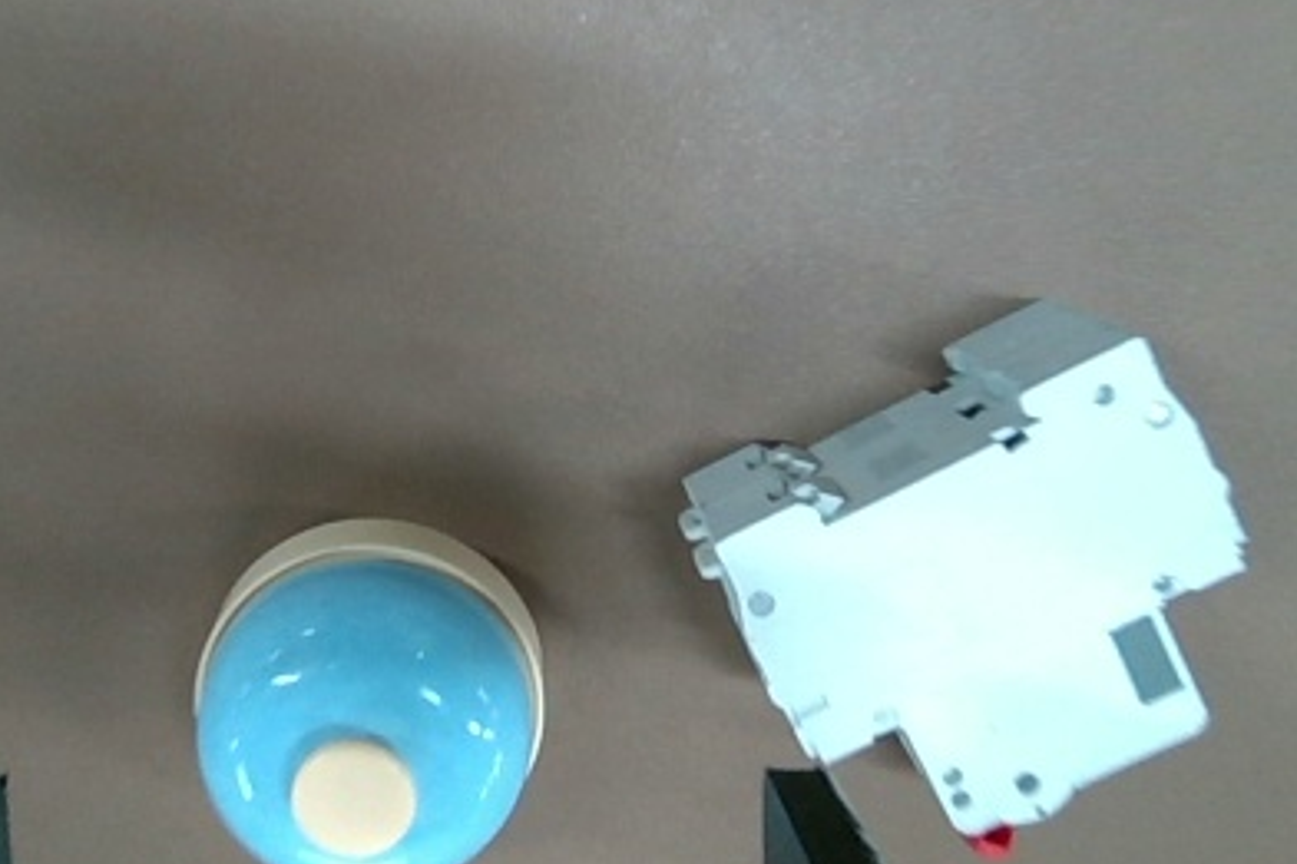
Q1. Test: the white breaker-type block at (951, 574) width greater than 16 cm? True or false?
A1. false

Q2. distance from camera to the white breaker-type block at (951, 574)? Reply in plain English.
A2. In camera coordinates, the white breaker-type block at (951, 574) has a depth of 20.0 cm.

